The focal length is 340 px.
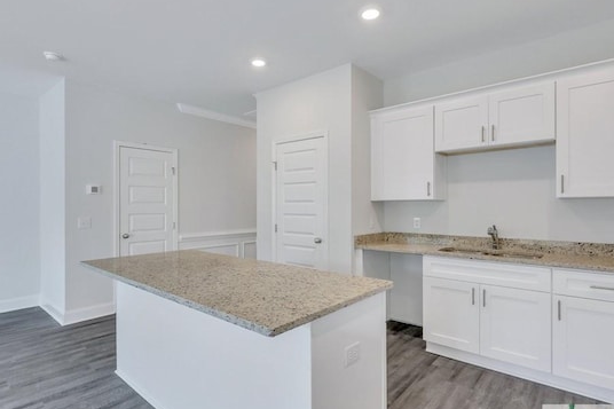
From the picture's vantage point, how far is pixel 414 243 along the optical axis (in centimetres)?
365

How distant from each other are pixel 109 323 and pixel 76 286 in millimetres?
559

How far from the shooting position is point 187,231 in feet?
15.6

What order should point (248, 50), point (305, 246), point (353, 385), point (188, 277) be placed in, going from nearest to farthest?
point (353, 385) < point (188, 277) < point (248, 50) < point (305, 246)

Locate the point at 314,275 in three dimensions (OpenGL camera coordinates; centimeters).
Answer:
(4, -41, -196)

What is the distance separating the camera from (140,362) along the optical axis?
2.32 meters

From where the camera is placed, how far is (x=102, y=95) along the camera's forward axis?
3930 mm

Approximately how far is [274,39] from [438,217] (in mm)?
2305

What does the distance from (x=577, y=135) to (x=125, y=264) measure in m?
3.39

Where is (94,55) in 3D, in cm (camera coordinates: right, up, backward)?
(-193, 135, -304)

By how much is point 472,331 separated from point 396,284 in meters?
1.06

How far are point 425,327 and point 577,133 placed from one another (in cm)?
191

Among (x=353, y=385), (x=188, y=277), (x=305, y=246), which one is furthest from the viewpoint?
(x=305, y=246)

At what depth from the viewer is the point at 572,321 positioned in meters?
2.38

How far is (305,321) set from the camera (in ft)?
4.10

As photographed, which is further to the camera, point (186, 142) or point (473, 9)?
point (186, 142)

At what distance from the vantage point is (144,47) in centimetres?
292

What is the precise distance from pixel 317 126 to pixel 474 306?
2.21m

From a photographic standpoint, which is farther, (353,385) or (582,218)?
(582,218)

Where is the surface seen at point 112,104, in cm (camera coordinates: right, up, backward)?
(-234, 120, -403)

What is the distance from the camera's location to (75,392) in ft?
7.58

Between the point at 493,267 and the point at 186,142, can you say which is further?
the point at 186,142

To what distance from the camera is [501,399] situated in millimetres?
2322
